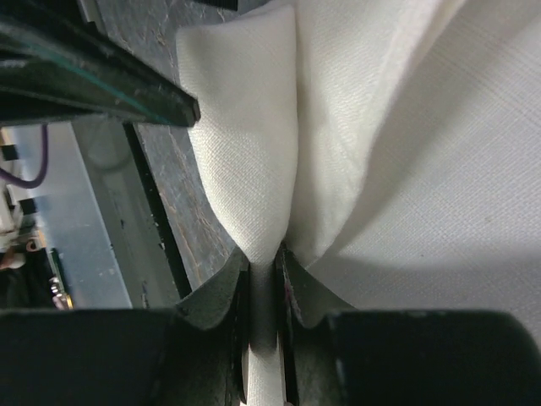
Please estimate how far pixel (346, 92) lies from pixel (275, 349).
a) 16.3 cm
b) 9.5 cm

b

Please report the distance between the lens and pixel (62, 268).
a) 207.7 cm
b) 56.3 cm
c) 108.1 cm

b

Report the depth value at pixel (283, 38).
a) 11.0 cm
b) 19.5 cm
c) 6.2 cm

a

Pixel (232, 123) to pixel (121, 75), how far?
a) 6.4 cm
b) 10.0 cm
c) 4.1 cm
d) 2.7 cm

c

Is pixel (121, 75) in excess of 5 cm from the lens?
a) No
b) Yes

b

From where this photo was taken, how far away is pixel (345, 206)?
a) 11.8 cm
b) 4.4 cm
c) 7.2 cm

a

If I'm looking through this camera, how far away is pixel (275, 349)?
a) 12.3 cm
b) 25.6 cm
c) 17.8 cm

a

How far is pixel (232, 123) from where the picture was taken?
a) 45.6 cm
b) 11.2 cm
c) 22.6 cm
d) 5.6 cm

b

